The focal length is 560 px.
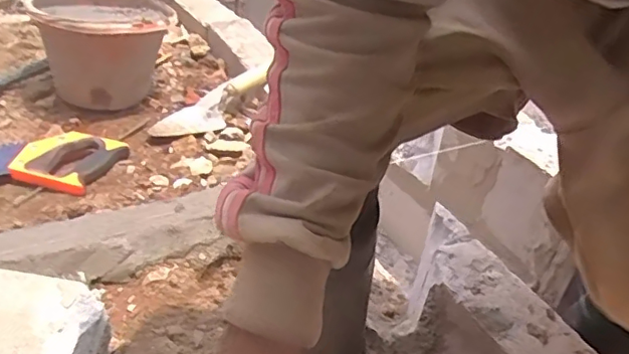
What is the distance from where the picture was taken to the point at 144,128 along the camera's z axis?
3.169 feet

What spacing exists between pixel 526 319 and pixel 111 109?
74.8 cm

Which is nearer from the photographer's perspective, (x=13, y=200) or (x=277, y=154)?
(x=277, y=154)

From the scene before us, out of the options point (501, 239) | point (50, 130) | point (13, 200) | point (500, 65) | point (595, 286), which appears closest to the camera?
point (500, 65)

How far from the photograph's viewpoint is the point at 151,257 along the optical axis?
704 millimetres

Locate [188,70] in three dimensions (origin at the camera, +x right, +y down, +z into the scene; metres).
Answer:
(-0.279, -0.228, 1.223)

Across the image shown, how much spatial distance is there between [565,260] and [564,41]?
541mm

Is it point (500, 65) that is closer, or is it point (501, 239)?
point (500, 65)

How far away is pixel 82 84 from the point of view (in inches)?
37.87

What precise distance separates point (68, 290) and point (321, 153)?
313 mm

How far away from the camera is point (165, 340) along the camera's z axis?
2.064 feet

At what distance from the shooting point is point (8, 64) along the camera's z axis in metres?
1.104

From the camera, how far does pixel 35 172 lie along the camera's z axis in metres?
0.818

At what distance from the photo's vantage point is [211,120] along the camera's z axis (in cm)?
101.8

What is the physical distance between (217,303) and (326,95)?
433 millimetres

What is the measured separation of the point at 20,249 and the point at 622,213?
66.8 cm

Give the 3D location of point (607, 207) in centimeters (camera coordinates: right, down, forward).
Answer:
(28.6, 3.2, 58.8)

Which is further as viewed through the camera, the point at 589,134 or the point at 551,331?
the point at 551,331

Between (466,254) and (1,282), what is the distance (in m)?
0.552

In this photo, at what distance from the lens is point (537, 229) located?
3.132 feet

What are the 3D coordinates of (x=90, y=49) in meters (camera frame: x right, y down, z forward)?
(-0.402, -0.225, 0.986)

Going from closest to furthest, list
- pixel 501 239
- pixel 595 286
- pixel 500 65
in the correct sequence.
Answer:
pixel 500 65 < pixel 595 286 < pixel 501 239

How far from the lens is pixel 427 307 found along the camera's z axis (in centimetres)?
73.8
